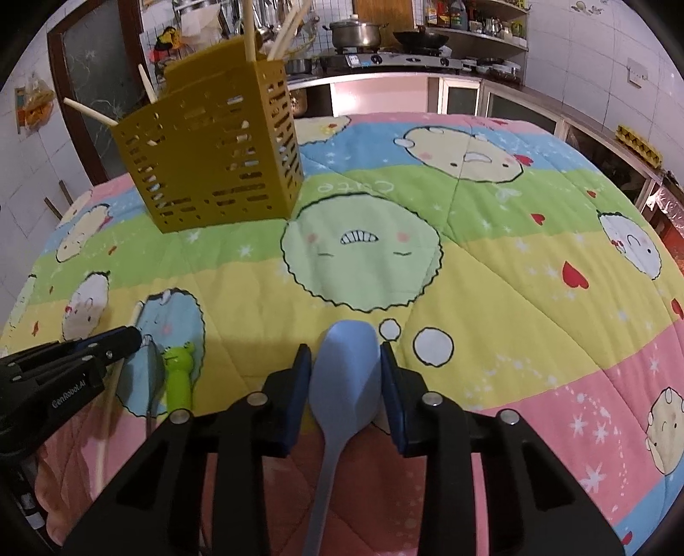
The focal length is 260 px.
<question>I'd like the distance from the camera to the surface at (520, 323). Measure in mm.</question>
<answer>129 mm</answer>
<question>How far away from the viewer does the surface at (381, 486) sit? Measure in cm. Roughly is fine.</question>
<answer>9 cm</answer>
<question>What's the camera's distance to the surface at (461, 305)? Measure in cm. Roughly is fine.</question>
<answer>14 cm</answer>
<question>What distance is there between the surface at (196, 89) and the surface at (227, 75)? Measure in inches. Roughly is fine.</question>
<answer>1 in</answer>
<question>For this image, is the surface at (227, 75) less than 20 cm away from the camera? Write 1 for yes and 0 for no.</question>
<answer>1</answer>
